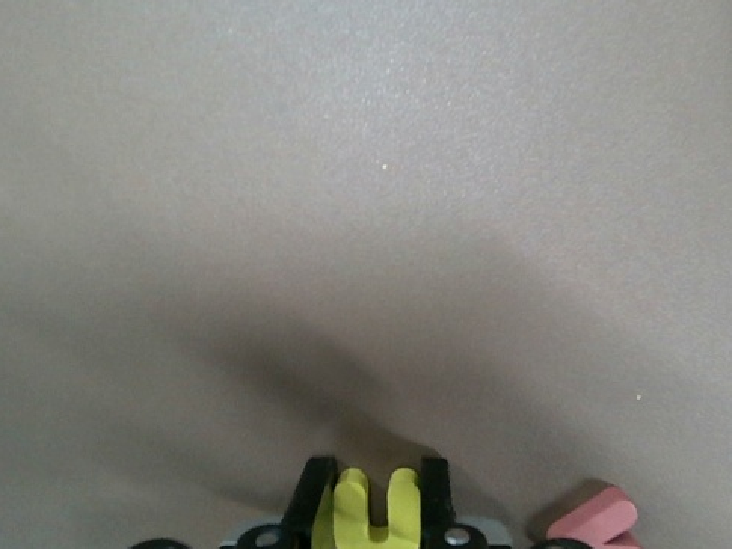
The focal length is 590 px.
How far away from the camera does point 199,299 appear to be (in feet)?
0.502

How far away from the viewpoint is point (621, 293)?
0.147 m

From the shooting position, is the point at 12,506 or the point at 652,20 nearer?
the point at 652,20

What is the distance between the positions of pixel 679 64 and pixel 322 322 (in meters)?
0.111

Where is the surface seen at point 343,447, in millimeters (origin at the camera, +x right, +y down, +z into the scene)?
(-6, 46, 157)

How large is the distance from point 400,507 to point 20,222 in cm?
11.9

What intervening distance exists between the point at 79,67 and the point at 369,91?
2.77 inches

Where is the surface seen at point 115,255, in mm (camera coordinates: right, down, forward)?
(-63, -5, 153)

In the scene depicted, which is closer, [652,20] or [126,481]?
[652,20]

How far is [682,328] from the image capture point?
0.148 metres

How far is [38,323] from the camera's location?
156mm

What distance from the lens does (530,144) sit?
0.470ft

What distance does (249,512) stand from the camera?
0.527 ft

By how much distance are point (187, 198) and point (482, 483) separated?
107 millimetres

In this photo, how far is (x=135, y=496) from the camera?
6.35 inches

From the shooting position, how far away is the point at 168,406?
0.517ft

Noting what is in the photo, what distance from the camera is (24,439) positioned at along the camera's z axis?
160mm

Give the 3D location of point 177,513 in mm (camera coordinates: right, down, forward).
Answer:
(-51, 64, 161)

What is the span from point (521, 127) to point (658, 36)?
4.0 centimetres

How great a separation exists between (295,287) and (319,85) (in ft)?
0.166
